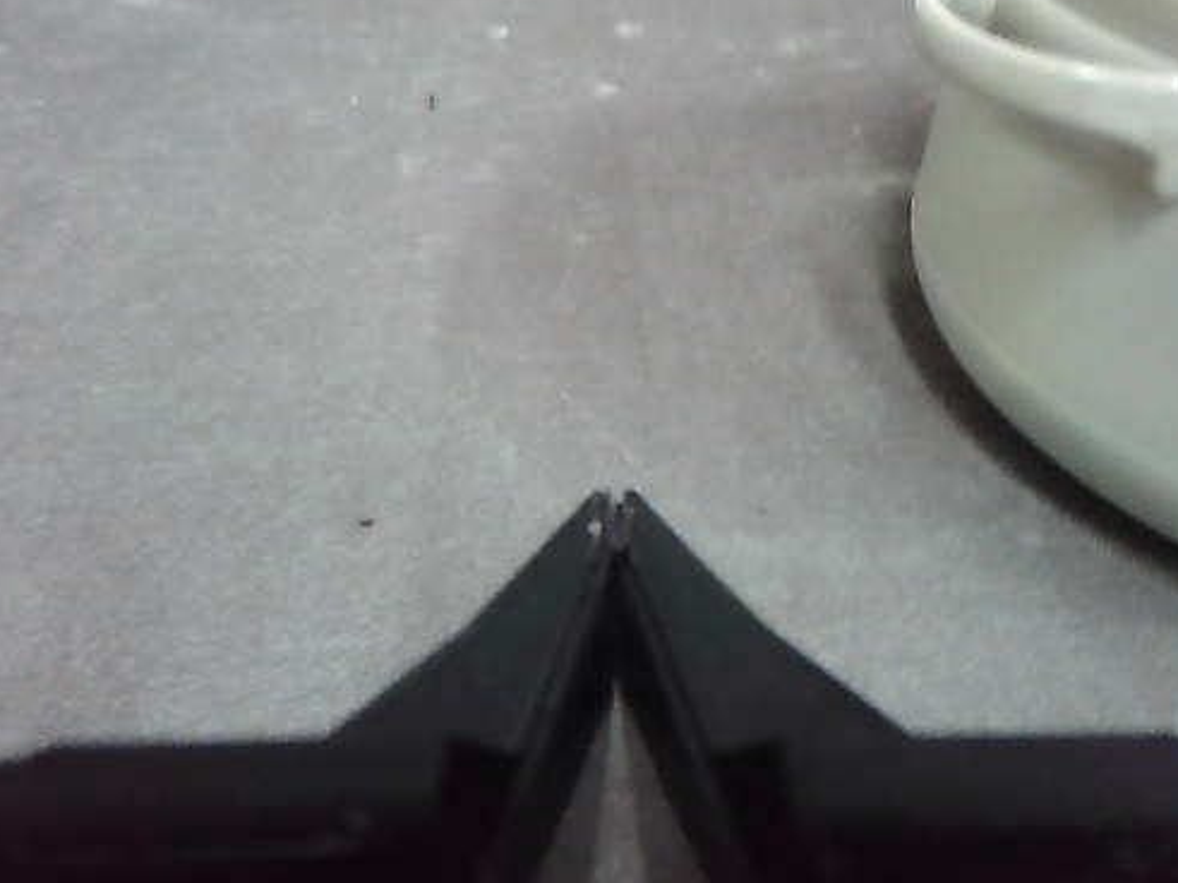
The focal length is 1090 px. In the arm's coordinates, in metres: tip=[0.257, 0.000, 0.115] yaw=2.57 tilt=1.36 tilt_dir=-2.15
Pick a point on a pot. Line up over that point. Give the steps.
Pot: at (1136, 212)
Going straight down, the gripper lands: below the picture
Gap right in the picture ≈ 0.107 m
Gap up in the picture ≈ 0.105 m
Picture right, in the arm's axes = (cos(yaw), sin(yaw)) = (cos(2.57), sin(2.57)) = (-0.841, 0.541)
Picture up, in the arm's axes = (-sin(yaw), cos(yaw)) = (-0.541, -0.841)
Move = gap right × picture right + gap up × picture up = 0.107 × (-0.841, 0.541) + 0.105 × (-0.541, -0.841) = (-0.147, -0.030) m
Target = tip + move = (0.257, 0.000) + (-0.147, -0.030) = (0.110, -0.030) m
Length of the move = √((-0.147)² + (-0.030)²) = 0.150 m
Lined up before moving (within 0.02 m)? 0.150 ≥ 0.02, so no
